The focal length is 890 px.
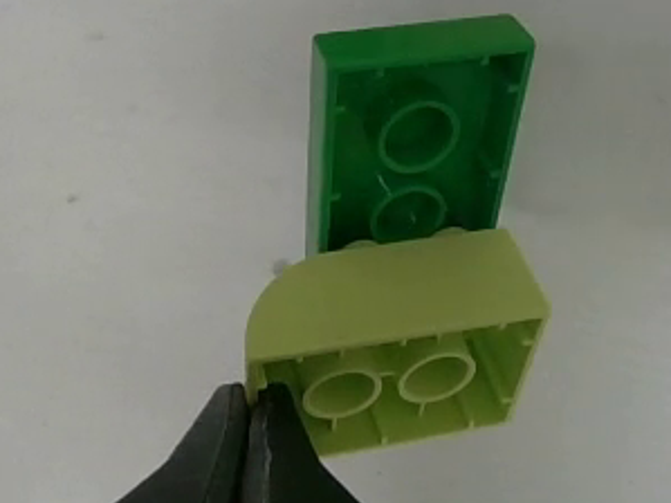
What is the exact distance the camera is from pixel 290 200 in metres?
0.219

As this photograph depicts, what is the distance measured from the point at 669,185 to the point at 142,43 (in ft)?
0.423

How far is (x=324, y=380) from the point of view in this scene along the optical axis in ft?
0.442

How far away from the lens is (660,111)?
0.570 feet

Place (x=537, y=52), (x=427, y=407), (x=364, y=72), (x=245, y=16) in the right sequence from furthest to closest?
(x=245, y=16), (x=537, y=52), (x=427, y=407), (x=364, y=72)

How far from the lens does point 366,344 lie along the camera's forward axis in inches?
5.16

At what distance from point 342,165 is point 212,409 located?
0.137 feet

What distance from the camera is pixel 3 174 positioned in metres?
0.261

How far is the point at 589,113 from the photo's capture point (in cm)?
18.0

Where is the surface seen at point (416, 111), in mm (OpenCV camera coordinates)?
(12, -21, 135)

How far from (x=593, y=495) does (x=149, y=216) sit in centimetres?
13.4

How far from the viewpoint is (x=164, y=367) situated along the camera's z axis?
0.257 meters

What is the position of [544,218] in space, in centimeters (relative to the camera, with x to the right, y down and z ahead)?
(4.4, -0.7, 19.1)

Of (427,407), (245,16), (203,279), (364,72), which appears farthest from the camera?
(203,279)

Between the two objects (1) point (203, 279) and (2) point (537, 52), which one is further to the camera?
(1) point (203, 279)

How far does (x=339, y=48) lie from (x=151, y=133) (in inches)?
4.46

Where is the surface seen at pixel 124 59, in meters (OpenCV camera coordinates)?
(-0.054, -0.049, 0.227)

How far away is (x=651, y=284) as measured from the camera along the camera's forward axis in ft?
0.607

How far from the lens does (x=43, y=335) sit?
0.278 m

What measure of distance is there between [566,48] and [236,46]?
77 millimetres

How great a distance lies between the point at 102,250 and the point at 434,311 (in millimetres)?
146

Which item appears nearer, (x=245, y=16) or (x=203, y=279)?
(x=245, y=16)

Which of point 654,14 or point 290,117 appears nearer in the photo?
point 654,14
